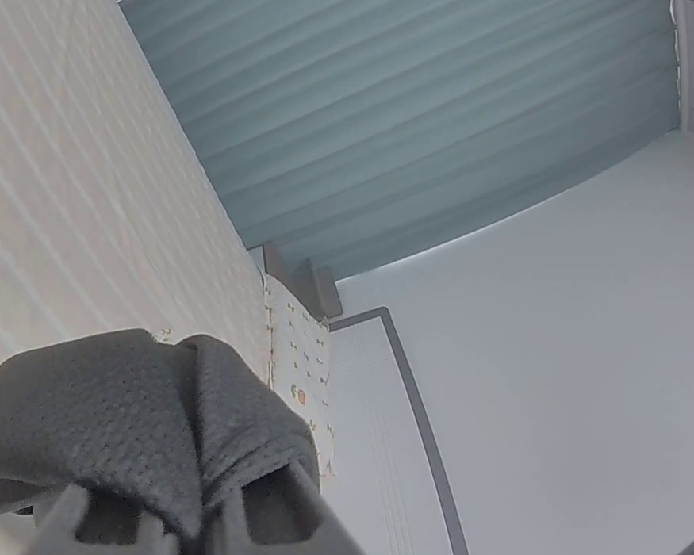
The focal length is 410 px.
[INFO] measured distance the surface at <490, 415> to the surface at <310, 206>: 114.8 cm
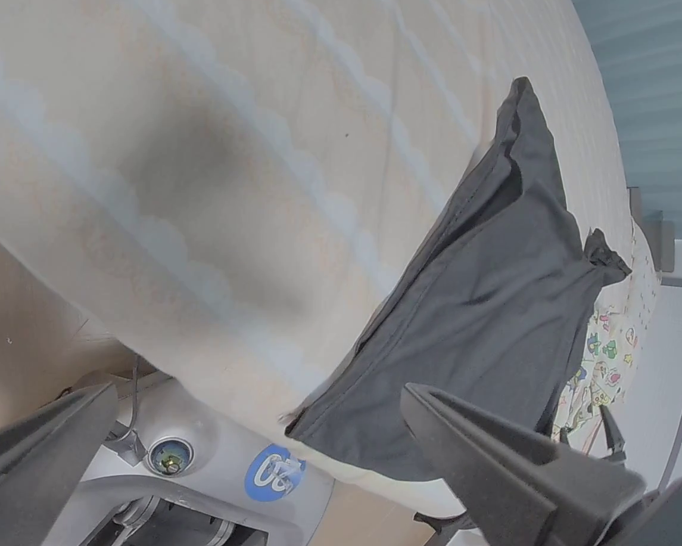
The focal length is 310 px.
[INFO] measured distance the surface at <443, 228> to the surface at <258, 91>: 15.3 cm
